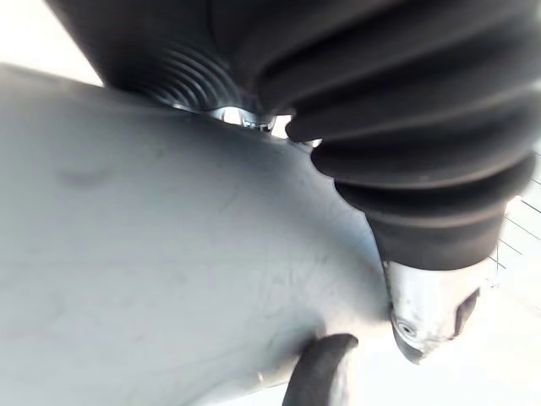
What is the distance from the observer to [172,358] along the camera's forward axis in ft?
0.228

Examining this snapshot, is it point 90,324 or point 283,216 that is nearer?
point 90,324

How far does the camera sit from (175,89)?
0.238 ft

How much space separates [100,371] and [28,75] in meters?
0.073

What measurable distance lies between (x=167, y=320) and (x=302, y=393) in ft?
0.150

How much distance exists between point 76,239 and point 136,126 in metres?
0.032

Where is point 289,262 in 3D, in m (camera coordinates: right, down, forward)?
(0.004, 0.018, 0.087)

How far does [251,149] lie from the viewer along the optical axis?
0.274 ft

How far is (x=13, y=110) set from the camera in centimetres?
5.9

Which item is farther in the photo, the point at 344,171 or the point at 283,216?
the point at 283,216

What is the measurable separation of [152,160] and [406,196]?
0.067 meters

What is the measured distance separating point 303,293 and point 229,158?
0.053m

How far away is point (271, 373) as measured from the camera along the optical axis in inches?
3.55

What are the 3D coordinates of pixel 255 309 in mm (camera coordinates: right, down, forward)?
(-7, 32, 83)

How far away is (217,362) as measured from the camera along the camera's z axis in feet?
0.254

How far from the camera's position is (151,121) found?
0.072 m

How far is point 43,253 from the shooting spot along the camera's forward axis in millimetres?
57

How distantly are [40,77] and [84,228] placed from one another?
0.130ft

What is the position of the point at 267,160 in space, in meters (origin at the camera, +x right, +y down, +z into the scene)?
(-0.003, -0.017, 0.086)

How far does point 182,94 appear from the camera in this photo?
0.074m
